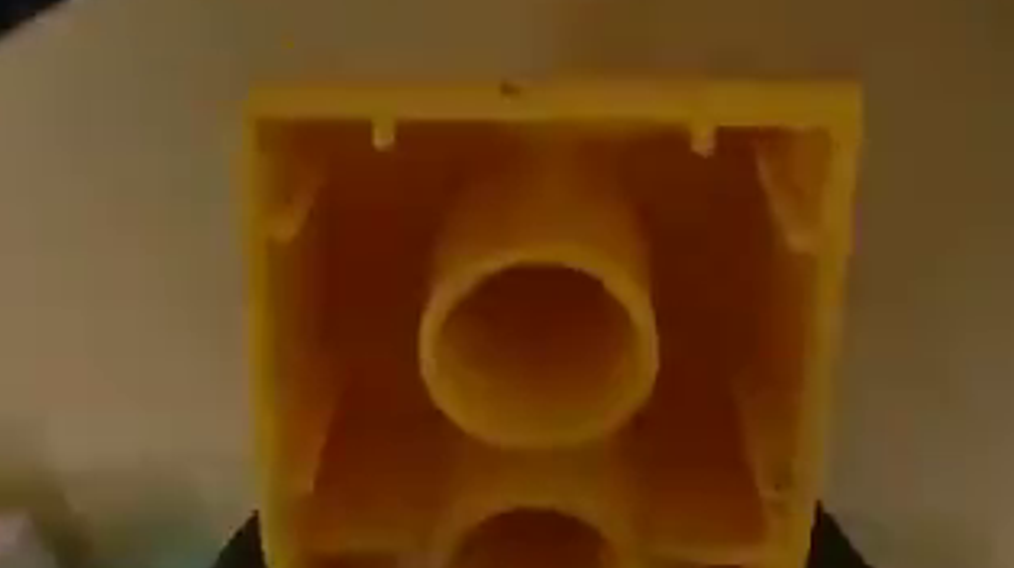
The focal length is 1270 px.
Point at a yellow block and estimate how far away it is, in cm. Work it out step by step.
Location: (540, 505)
Opposite edges: (259, 477), (818, 477)
Size in the image = 818 - 259 = 559 px
Physical size: about 3.1 cm
Depth = focal length * physical size / size in the image = 1270 * 3.1 / 559 = 7.0 cm
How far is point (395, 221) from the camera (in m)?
0.077
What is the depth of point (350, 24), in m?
0.099
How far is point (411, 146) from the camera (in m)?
0.074
